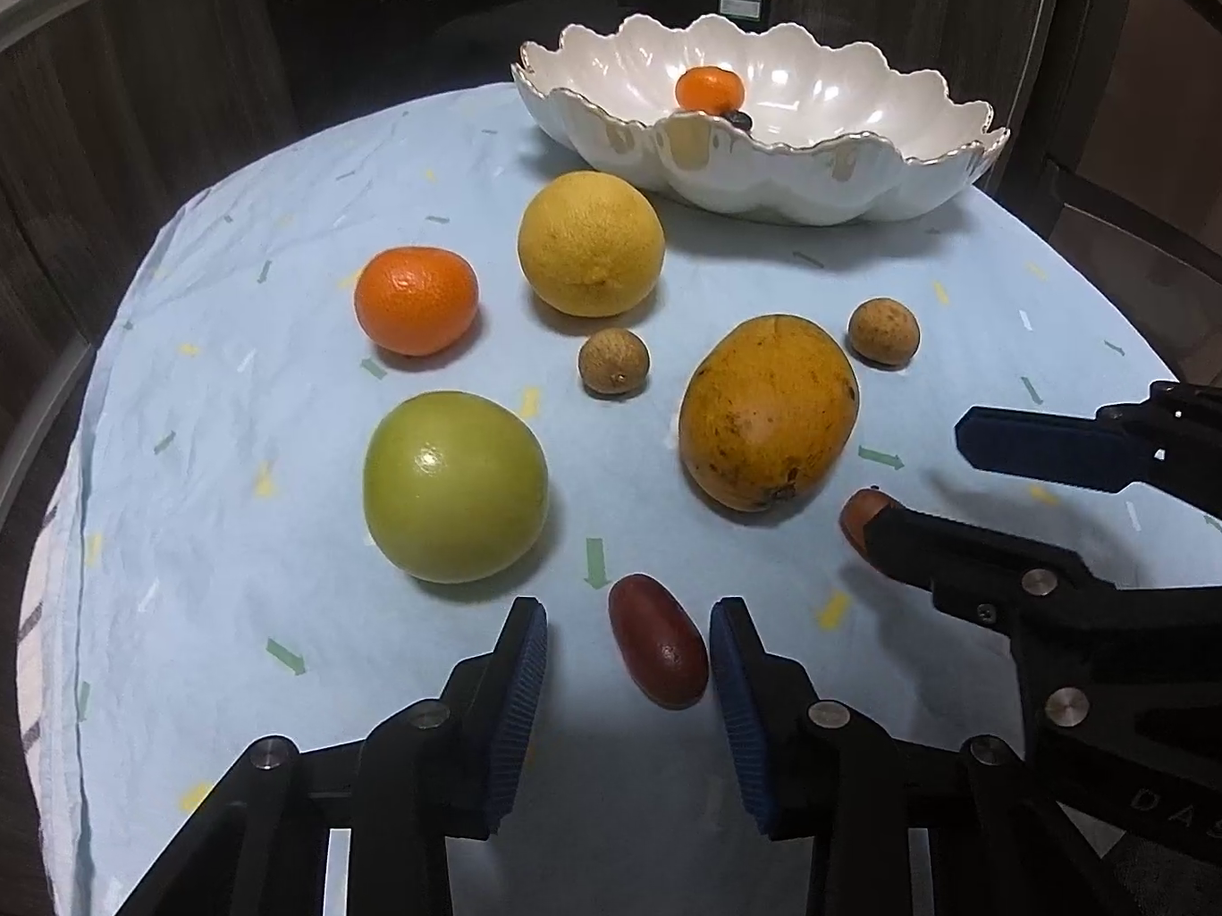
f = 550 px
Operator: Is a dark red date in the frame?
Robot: yes
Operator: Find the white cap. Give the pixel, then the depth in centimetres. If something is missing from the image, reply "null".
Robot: null
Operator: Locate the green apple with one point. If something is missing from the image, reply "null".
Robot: (456, 487)
